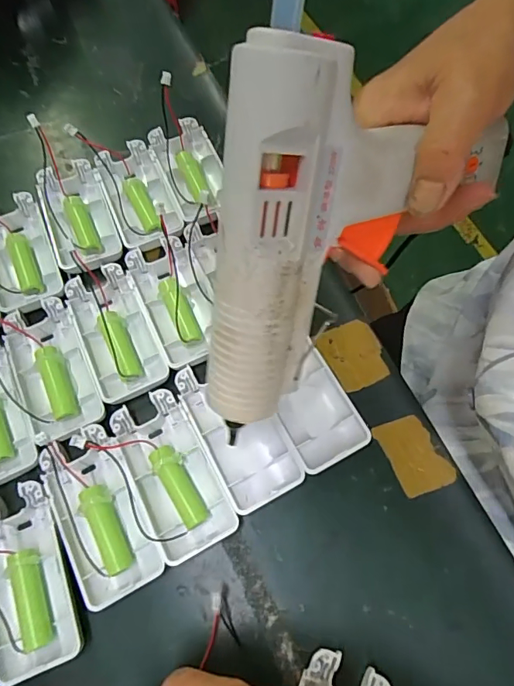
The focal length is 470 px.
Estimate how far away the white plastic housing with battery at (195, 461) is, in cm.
27.5
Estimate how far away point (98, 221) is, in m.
0.33
